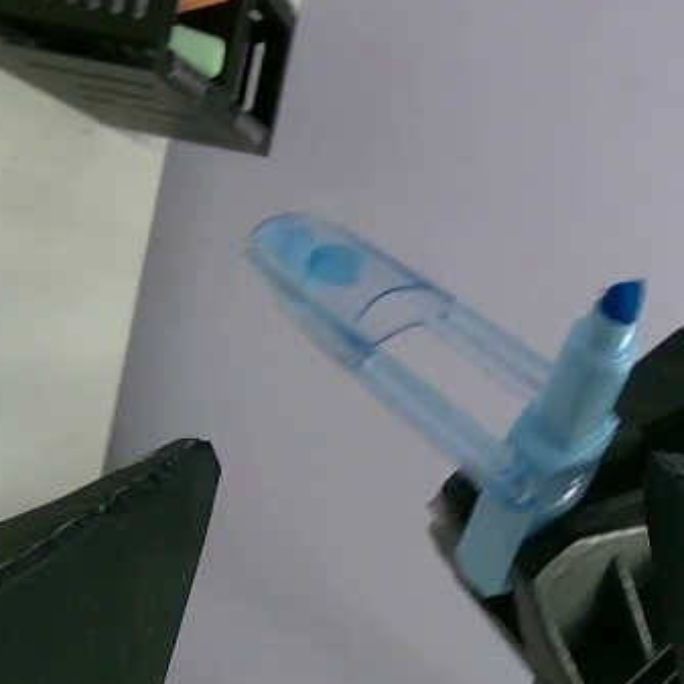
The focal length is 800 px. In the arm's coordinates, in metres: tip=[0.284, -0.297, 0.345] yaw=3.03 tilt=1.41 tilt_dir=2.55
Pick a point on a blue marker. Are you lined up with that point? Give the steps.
Blue marker: pixel (567, 427)
Where the gripper would land if it went straight down: (424, 463)
Offset right in the image ≈ 0.008 m
Offset up in the image ≈ 0.025 m
Image right, in the arm's axes = (cos(yaw), sin(yaw)) = (cos(3.03), sin(3.03)) = (-0.994, 0.111)
Image up, in the arm's axes = (-sin(yaw), cos(yaw)) = (-0.111, -0.994)
Move = offset right × image right + offset up × image up = 0.008 × (-0.994, 0.111) + 0.025 × (-0.111, -0.994) = (-0.011, -0.024) m
New position = tip + move = (0.284, -0.297) + (-0.011, -0.024) = (0.273, -0.321) m
Length of the move = √((-0.011)² + (-0.024)²) = 0.026 m
Lined up (within 0.02 m)? 0.026 ≥ 0.02, so no
